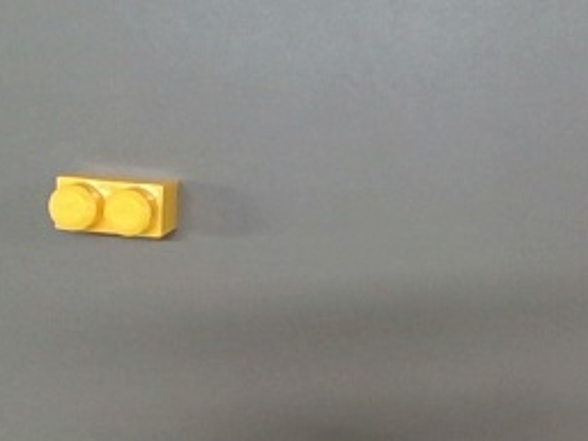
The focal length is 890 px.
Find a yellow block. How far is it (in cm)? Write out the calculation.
Location: (93, 205)
Edge pixels: (49, 205), (175, 209)
Size in pixels = sqrt((175 - 49)^2 + (209 - 205)^2) = 126 px
Physical size ≈ 7.0 cm
Depth = focal length * physical size / size in pixels = 890 * 7.0 / 126 = 49.4 cm
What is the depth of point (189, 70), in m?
0.537
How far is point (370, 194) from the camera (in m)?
0.551
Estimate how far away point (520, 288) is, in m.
0.561
